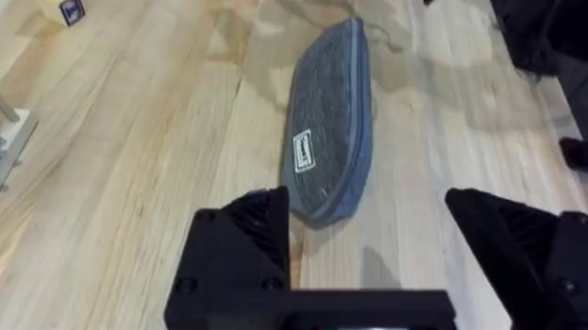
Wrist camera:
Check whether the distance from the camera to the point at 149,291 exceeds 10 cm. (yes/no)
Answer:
yes
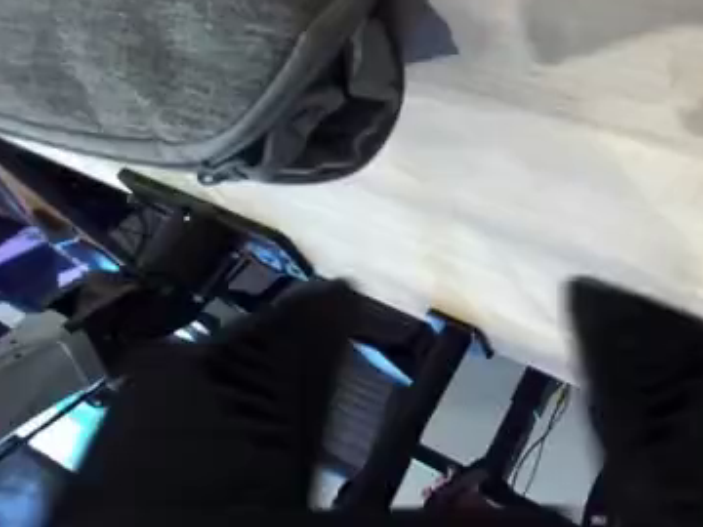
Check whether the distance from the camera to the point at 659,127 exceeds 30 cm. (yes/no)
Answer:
no
